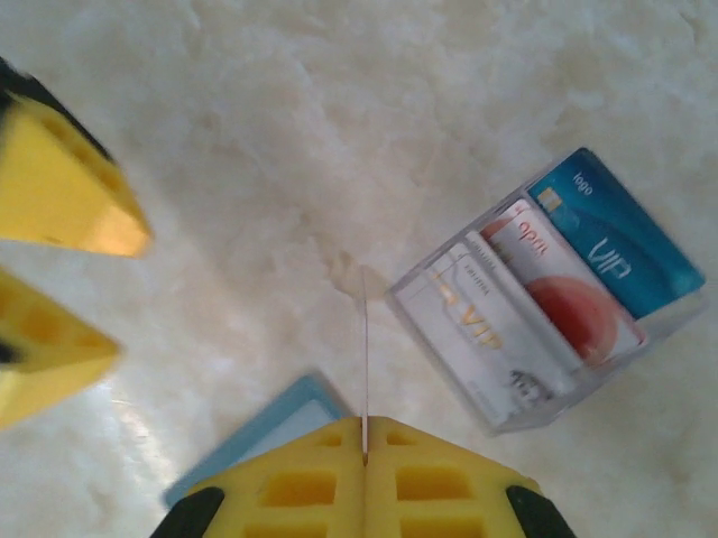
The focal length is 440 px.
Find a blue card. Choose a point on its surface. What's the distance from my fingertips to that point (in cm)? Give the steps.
Where the fingertips would meet: pixel (362, 440), depth ≈ 9.3 cm
Blue card: pixel (607, 226), depth ≈ 22.0 cm
Ahead = object depth - fingertip depth = 22.0 - 9.3 = 12.7 cm
Right of the fingertips ≈ 12.4 cm
Down from the fingertips ≈ -5.9 cm
Total distance = sqrt(ahead^2 + right^2 + down^2) = sqrt(12.7^2 + 12.4^2 + (-5.9)^2) = 18.7 cm
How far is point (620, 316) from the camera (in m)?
0.214
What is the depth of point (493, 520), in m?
0.056
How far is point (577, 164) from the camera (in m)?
0.221
